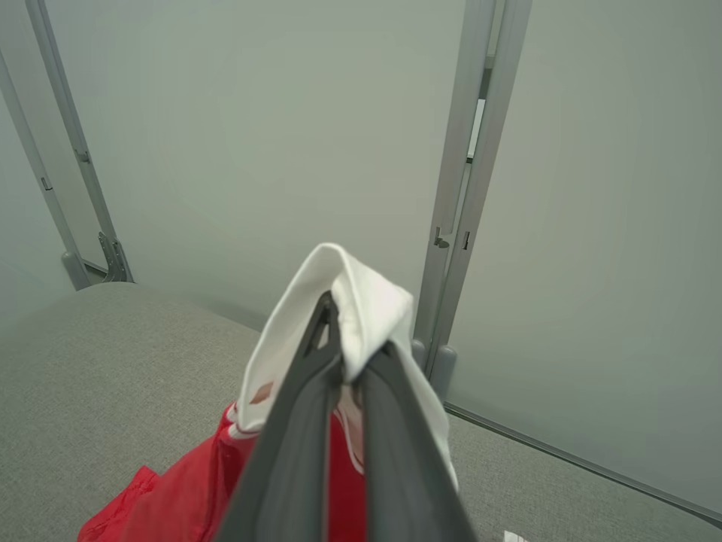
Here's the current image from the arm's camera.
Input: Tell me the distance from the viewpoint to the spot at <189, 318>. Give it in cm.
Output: 56.5
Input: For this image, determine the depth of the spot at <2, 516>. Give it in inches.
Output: 12.5
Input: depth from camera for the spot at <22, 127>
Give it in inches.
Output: 27.8
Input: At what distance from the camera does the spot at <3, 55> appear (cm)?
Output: 64.3
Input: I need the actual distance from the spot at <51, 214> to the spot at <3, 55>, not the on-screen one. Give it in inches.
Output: 13.1
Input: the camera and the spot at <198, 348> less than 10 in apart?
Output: no
